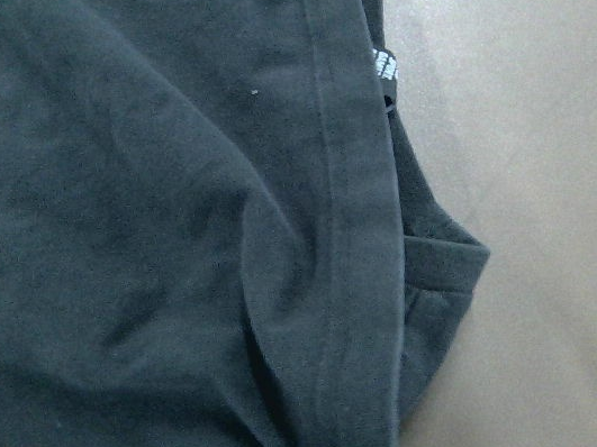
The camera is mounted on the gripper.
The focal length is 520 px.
Estimate depth: point (593, 390).
It's roughly 6.7 in from the lens.

How much is the distance from point (287, 363) to point (545, 147)?
That's roughly 4.9 in.

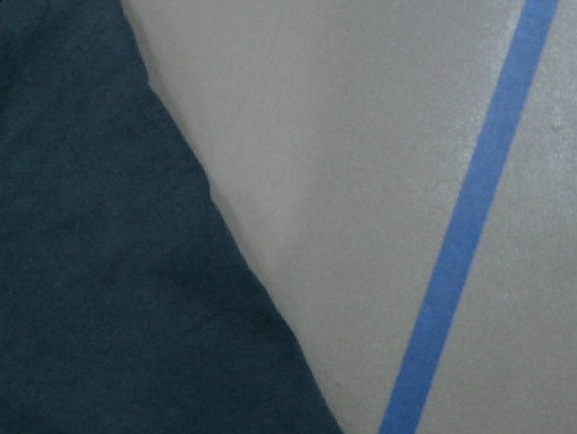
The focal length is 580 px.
Estimate depth: point (516, 8).
It's roughly 7.3 in from the lens.

How much is the distance from point (467, 229) to point (516, 8)?
That's roughly 3.0 in.

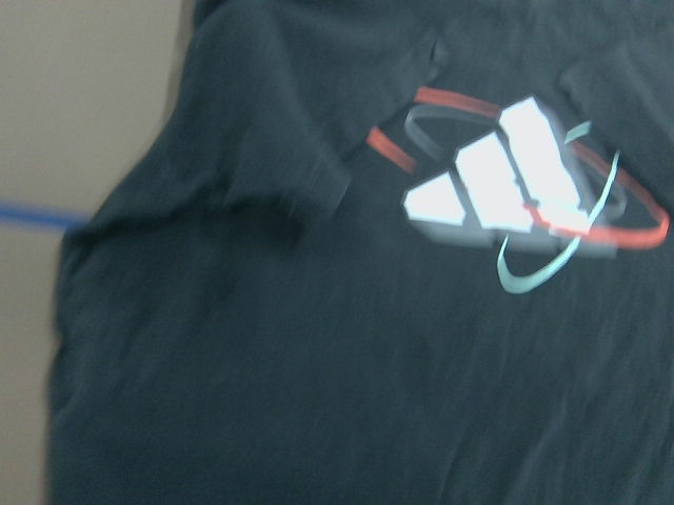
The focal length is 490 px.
Estimate depth: point (354, 221).
It's roughly 11.6 in from the lens.

How much is the distance from point (344, 78) to point (169, 208)?
That's roughly 5.5 in.

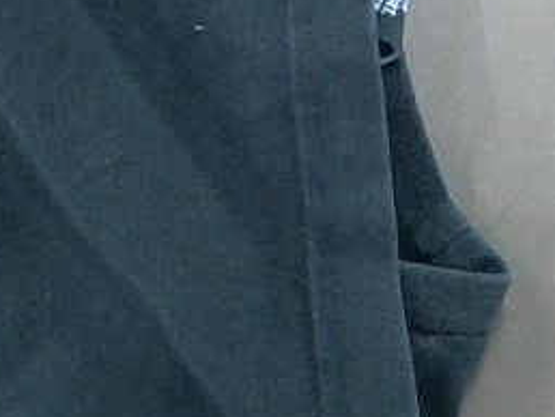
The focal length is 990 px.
Estimate depth: point (143, 65).
It's roughly 10.0 in from the lens.

How much is the distance from point (403, 407) to point (22, 67)?
That's roughly 5.0 in.

